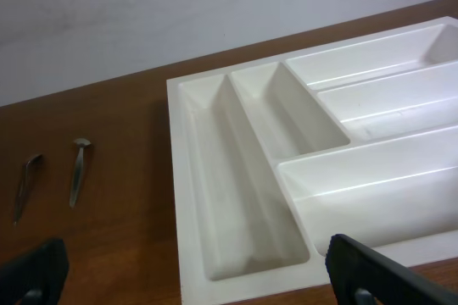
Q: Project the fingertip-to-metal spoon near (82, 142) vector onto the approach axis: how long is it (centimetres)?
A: Roughly 31.8 centimeters
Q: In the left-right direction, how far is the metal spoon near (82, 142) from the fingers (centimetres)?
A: 18.2 centimeters left
